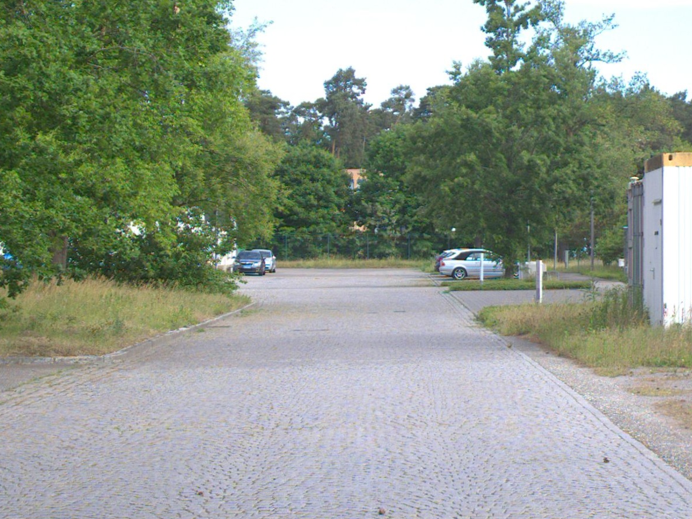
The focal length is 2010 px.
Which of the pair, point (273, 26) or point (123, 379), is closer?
point (123, 379)

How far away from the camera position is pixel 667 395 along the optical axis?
20.2 metres

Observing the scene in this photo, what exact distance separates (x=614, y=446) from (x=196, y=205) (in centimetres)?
4050

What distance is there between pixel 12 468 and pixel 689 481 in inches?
185

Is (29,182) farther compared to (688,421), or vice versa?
(29,182)

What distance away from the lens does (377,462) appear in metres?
14.0

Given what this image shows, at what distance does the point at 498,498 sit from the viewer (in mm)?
12077

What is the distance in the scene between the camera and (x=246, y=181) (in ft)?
184

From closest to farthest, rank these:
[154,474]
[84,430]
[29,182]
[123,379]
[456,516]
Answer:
[456,516] → [154,474] → [84,430] → [123,379] → [29,182]

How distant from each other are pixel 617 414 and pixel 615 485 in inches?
211

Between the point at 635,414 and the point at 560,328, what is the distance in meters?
14.6

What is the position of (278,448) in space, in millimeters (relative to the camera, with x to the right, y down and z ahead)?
(-506, 1413, 15155)

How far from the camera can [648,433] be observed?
16.2 meters

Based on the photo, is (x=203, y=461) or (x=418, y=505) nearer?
(x=418, y=505)

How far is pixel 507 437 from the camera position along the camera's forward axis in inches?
626

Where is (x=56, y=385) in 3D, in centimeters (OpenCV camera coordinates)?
(-330, 144, 2314)

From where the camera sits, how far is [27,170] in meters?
28.9

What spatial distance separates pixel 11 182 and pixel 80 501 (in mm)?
15289

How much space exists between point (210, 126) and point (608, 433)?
3147 centimetres

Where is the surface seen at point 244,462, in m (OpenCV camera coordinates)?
(-0.72, 1.43, 14.30)

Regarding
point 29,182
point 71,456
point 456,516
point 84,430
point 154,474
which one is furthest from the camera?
point 29,182

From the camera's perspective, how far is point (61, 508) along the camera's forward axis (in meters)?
12.0

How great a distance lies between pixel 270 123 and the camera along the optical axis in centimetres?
4857
